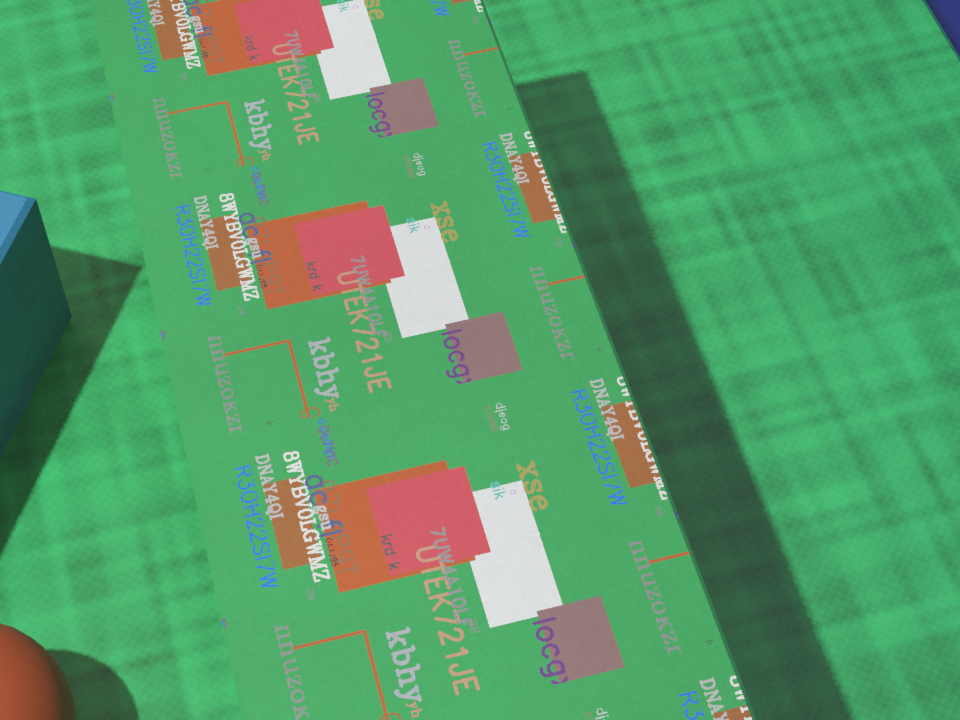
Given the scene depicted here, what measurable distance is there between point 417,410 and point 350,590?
0.036 metres

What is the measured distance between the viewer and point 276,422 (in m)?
0.328

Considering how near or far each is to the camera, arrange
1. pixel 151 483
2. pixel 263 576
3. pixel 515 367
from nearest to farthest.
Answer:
pixel 263 576, pixel 515 367, pixel 151 483

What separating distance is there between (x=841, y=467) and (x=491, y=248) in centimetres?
10.4

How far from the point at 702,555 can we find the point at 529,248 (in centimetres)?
8.4

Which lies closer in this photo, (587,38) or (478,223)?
(478,223)

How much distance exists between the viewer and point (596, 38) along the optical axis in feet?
1.577

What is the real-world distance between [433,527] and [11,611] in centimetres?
11.6

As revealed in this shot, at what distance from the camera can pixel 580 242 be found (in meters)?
0.443

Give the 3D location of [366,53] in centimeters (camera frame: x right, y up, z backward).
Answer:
(-2.2, 6.0, -37.9)

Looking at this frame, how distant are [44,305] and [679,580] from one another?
17.0cm

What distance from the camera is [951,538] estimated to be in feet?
1.303

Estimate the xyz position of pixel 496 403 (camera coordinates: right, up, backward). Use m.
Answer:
(0.003, -0.007, -0.330)

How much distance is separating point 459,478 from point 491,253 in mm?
48

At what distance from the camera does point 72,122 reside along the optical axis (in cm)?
46.6

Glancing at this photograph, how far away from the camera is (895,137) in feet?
1.513

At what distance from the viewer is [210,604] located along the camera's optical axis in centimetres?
39.0

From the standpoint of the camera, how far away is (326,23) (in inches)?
15.09

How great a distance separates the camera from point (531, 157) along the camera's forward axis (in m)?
0.363

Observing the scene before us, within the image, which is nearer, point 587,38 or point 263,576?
point 263,576

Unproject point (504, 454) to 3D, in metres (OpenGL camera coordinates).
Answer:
(0.004, -0.016, -0.324)

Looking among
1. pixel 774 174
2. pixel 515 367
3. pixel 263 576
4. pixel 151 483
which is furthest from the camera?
pixel 774 174
